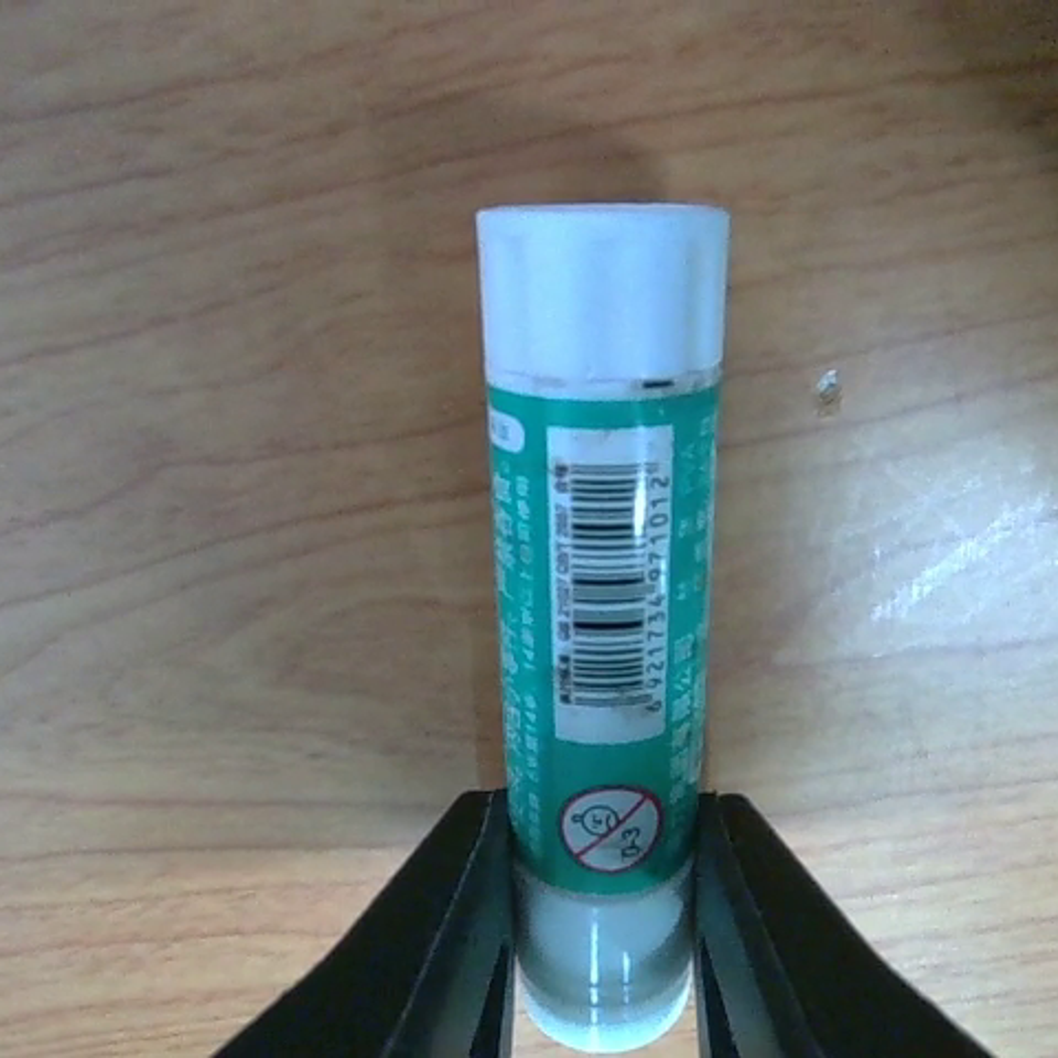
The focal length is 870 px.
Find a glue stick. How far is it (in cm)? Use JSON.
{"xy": [600, 296], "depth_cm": 6.3}
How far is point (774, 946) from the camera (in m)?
0.063
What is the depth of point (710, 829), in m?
0.085
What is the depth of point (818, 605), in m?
0.091
